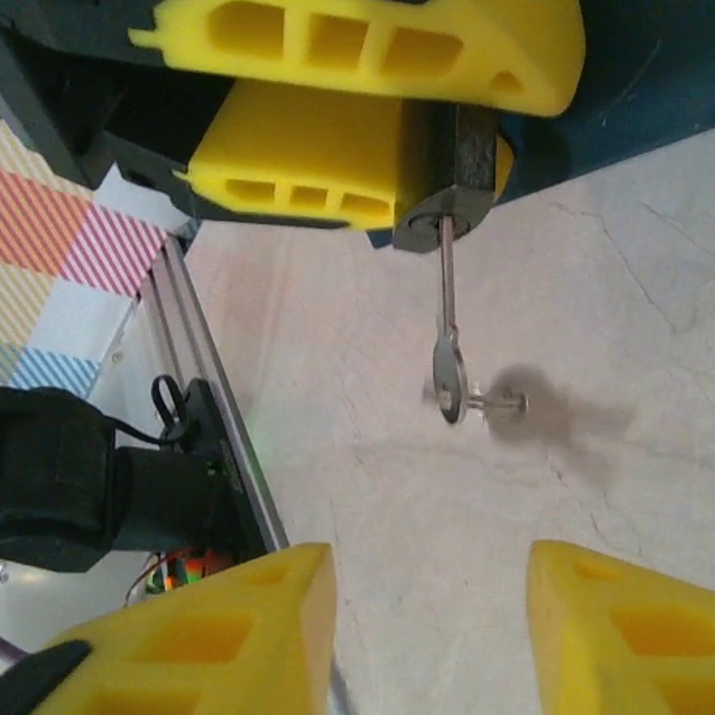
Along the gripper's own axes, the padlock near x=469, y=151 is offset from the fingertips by 1 centimetre to the right, 6 centimetres up and 3 centimetres forward.
